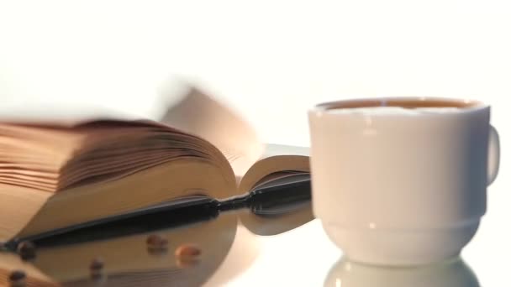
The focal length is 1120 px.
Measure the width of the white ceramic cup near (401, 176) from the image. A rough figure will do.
8 cm.
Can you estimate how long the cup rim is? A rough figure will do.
8 cm.
